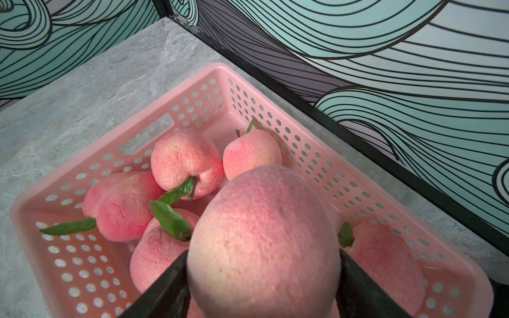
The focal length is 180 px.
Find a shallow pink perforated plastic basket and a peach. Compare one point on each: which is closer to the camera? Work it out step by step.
Shallow pink perforated plastic basket: at (80, 264), depth ≈ 16.8 cm
Peach: at (264, 262), depth ≈ 6.4 cm
Depths: 6.4 < 16.8
Closer to the camera: peach
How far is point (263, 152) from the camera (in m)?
0.204
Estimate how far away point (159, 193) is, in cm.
20.2
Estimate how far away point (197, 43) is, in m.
0.398
